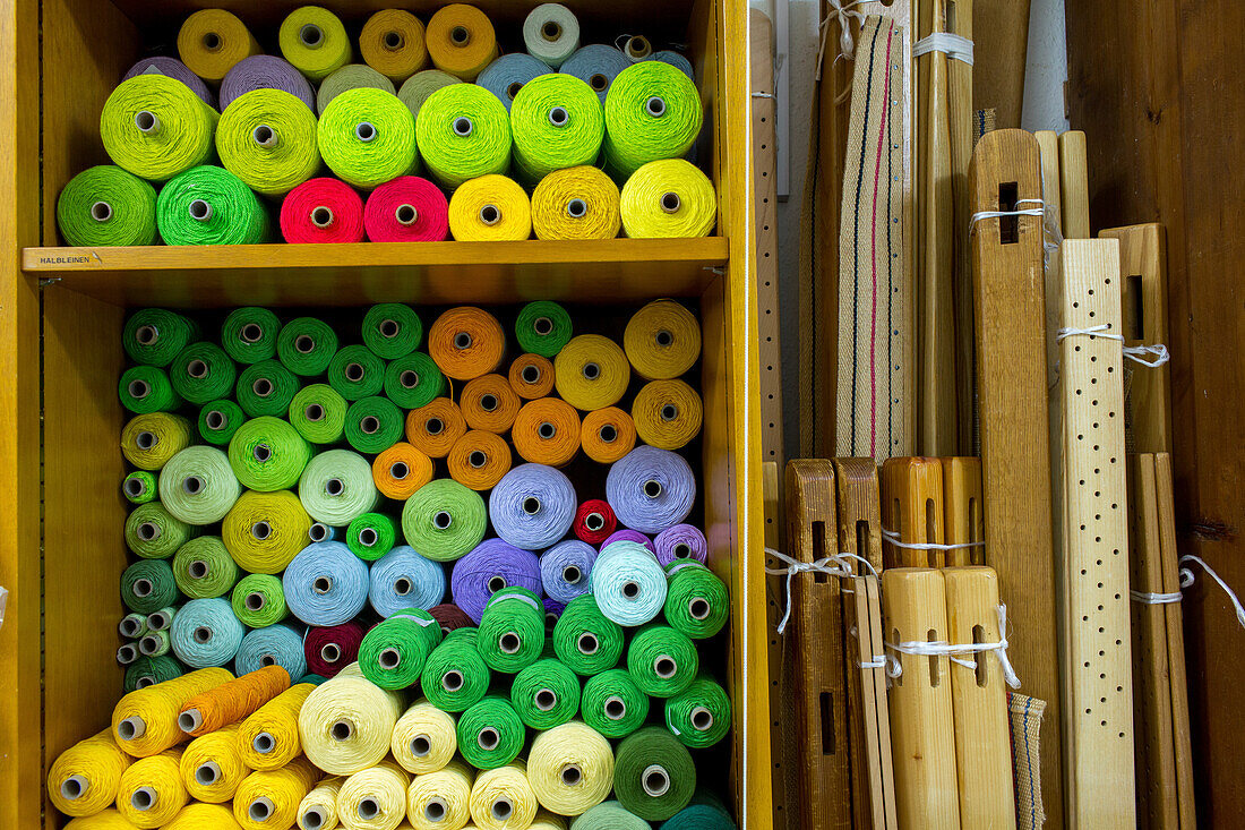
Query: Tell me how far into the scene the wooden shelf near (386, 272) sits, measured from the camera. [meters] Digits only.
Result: 0.810
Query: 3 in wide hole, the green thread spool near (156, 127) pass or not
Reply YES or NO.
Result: NO
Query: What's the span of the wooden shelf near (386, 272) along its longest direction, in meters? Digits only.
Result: 0.641
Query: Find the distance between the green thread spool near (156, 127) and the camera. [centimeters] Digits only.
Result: 82.4
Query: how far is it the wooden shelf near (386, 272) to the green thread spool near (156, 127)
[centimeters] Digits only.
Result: 26.0
